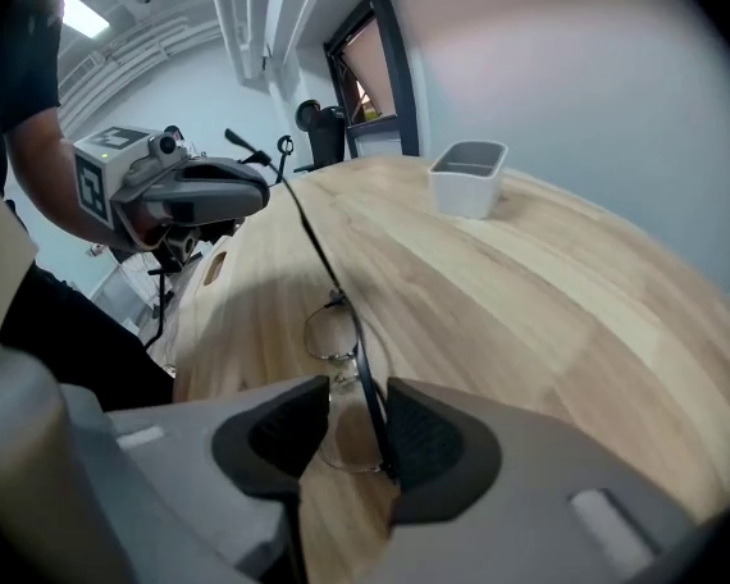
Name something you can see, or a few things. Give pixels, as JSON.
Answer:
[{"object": "bench", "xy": [561, 275]}, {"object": "ceiling strip", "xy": [85, 13]}]

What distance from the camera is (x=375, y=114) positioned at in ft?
4.157

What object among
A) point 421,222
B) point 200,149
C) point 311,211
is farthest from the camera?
point 200,149

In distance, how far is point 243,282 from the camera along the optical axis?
24.0cm

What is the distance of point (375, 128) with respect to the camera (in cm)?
122.2

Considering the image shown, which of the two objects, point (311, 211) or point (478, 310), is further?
point (311, 211)

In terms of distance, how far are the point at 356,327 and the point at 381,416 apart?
2.74 inches

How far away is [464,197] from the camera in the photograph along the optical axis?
0.747ft

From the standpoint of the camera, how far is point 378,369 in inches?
5.12

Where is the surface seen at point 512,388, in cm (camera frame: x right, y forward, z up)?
(9.4, 10.0, -6.2)

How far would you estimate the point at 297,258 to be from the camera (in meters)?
0.255

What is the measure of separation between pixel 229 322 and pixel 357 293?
0.492 ft

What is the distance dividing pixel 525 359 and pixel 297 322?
0.611 ft

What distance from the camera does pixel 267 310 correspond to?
192 millimetres

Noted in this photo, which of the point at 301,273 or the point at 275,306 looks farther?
the point at 301,273

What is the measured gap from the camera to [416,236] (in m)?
0.235

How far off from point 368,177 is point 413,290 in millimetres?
473

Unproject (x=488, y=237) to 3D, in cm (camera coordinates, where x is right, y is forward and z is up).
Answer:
(15.0, 20.7, 6.4)
